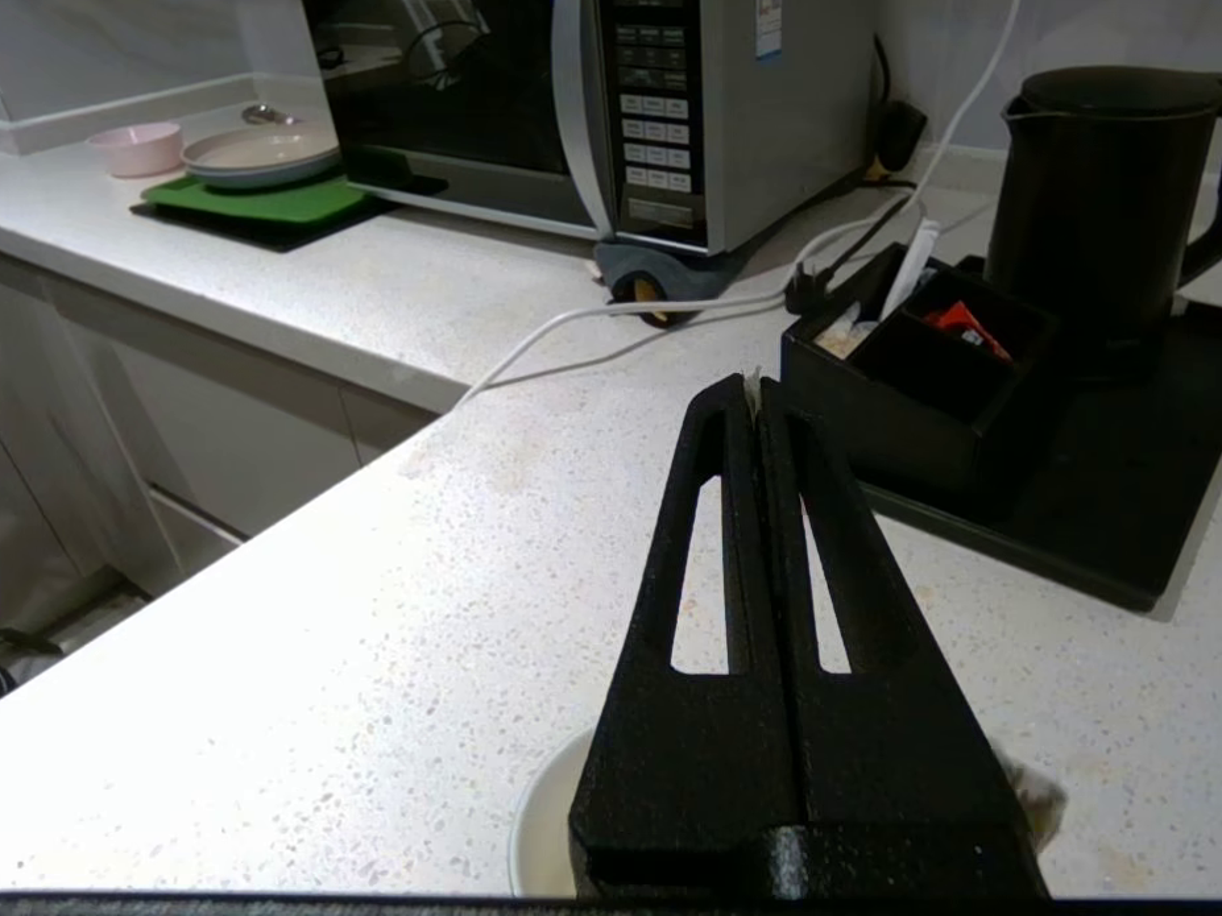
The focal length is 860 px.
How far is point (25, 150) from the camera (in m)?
1.24
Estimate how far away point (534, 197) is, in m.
0.80
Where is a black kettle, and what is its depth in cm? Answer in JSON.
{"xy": [1094, 258], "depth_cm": 55.2}
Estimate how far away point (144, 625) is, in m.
0.44
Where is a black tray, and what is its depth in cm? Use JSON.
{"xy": [1089, 529], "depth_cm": 46.7}
